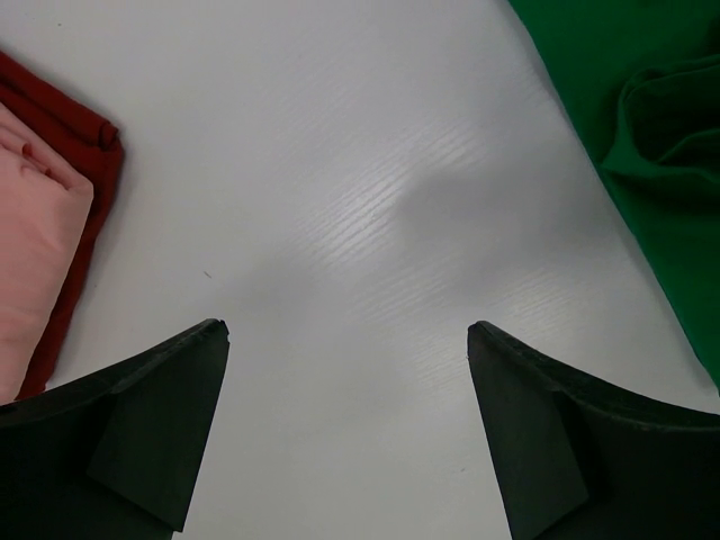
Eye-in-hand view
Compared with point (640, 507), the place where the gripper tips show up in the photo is higher.
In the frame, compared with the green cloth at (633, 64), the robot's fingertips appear lower.
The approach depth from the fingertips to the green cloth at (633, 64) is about 12.6 cm.
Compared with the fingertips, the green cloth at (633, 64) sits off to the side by 13.5 cm right.
